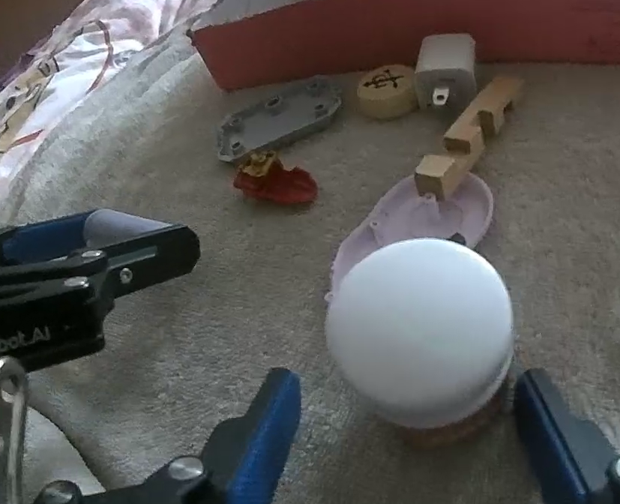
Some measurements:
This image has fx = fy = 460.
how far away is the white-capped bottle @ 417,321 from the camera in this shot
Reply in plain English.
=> I'd estimate 3.7 inches.
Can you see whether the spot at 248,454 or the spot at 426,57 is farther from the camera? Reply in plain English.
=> It would be the spot at 426,57.
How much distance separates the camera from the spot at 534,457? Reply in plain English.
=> It's roughly 3.4 inches from the lens.
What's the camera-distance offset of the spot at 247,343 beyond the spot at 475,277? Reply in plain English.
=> The spot at 247,343 is farther by 2.6 inches.
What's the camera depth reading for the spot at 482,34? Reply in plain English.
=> The depth is 7.4 inches.
